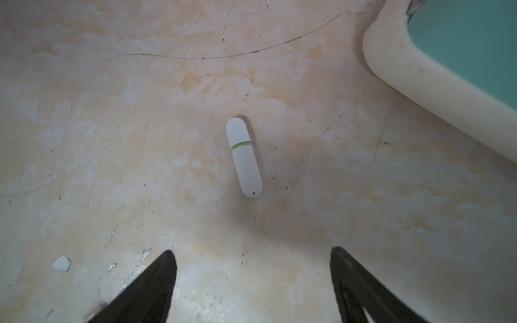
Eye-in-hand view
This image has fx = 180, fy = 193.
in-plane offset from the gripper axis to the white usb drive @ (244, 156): left 0.8 cm; up 2.3 cm
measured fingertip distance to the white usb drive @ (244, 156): 7.1 cm
